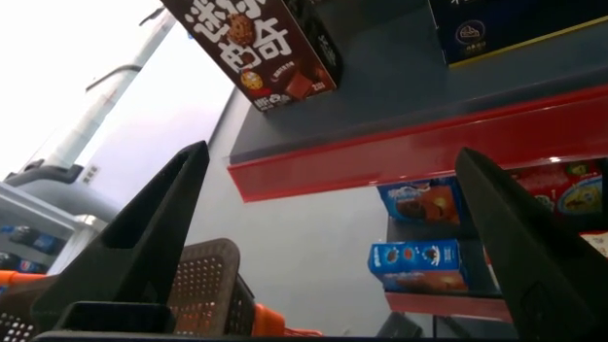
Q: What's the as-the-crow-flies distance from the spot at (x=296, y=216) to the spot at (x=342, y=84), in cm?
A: 114.2 cm.
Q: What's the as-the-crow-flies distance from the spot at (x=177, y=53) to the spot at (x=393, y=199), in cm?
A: 205.1 cm.
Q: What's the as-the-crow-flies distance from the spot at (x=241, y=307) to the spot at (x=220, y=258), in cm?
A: 5.2 cm.
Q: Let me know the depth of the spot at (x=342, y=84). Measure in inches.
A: 10.9 in.
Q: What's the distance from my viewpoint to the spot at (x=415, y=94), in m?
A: 0.224 m.
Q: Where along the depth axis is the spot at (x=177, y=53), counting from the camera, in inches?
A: 84.9 in.
